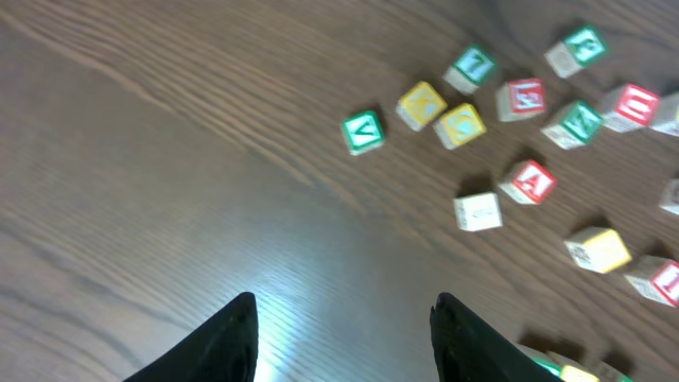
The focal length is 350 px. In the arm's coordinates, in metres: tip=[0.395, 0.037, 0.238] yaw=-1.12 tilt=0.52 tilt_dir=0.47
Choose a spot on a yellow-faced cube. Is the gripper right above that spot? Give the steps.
Yellow-faced cube: pixel (458, 127)
Spot straight below the gripper: (343, 240)
Gap right in the image ≈ 0.103 m
Gap up in the image ≈ 0.106 m
Image right, in the arm's axes = (cos(yaw), sin(yaw)) = (cos(-1.12), sin(-1.12)) = (0.436, -0.900)
Image up, in the arm's axes = (-sin(yaw), cos(yaw)) = (0.900, 0.436)
Move = gap right × image right + gap up × image up = 0.103 × (0.436, -0.900) + 0.106 × (0.900, 0.436) = (0.140, -0.046) m
New position = tip + move = (0.395, 0.037) + (0.140, -0.046) = (0.535, -0.009) m
Length of the move = √(0.140² + (-0.046)²) = 0.147 m
Lined up (within 0.02 m)? 0.147 ≥ 0.02, so no
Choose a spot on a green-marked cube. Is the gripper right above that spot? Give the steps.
Green-marked cube: pixel (362, 128)
Spot straight below the gripper: (343, 240)
Gap right in the image ≈ 0.016 m
Gap up in the image ≈ 0.104 m
Image right, in the arm's axes = (cos(yaw), sin(yaw)) = (cos(-1.12), sin(-1.12)) = (0.436, -0.900)
Image up, in the arm's axes = (-sin(yaw), cos(yaw)) = (0.900, 0.436)
Move = gap right × image right + gap up × image up = 0.016 × (0.436, -0.900) + 0.104 × (0.900, 0.436) = (0.101, 0.031) m
New position = tip + move = (0.395, 0.037) + (0.101, 0.031) = (0.496, 0.068) m
Length of the move = √(0.101² + 0.031²) = 0.106 m
Lined up (within 0.02 m)? 0.106 ≥ 0.02, so no
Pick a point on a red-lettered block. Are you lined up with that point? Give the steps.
Red-lettered block: pixel (630, 104)
Spot straight below the gripper: (343, 240)
Gap right in the image ≈ 0.256 m
Gap up in the image ≈ 0.128 m
Image right, in the arm's axes = (cos(yaw), sin(yaw)) = (cos(-1.12), sin(-1.12)) = (0.436, -0.900)
Image up, in the arm's axes = (-sin(yaw), cos(yaw)) = (0.900, 0.436)
Move = gap right × image right + gap up × image up = 0.256 × (0.436, -0.900) + 0.128 × (0.900, 0.436) = (0.227, -0.175) m
New position = tip + move = (0.395, 0.037) + (0.227, -0.175) = (0.622, -0.138) m
Length of the move = √(0.227² + (-0.175)²) = 0.287 m
Lined up (within 0.02 m)? 0.287 ≥ 0.02, so no
